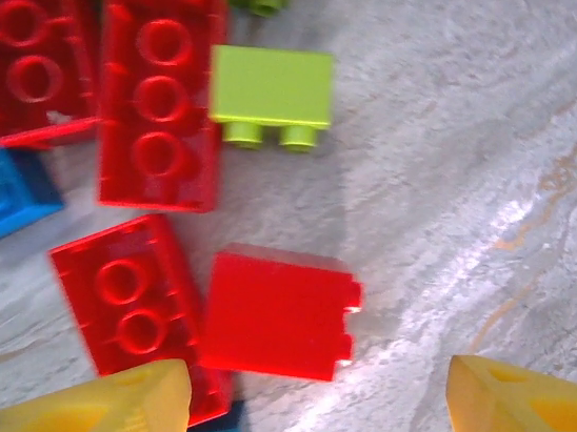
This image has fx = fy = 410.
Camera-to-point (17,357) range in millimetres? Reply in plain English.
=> Depth: 145 mm.
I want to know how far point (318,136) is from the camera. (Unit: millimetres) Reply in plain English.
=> It's about 142 mm away.
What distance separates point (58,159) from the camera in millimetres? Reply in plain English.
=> Close to 143 mm.
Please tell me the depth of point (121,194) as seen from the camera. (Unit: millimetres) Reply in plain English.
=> Roughly 123 mm from the viewpoint.
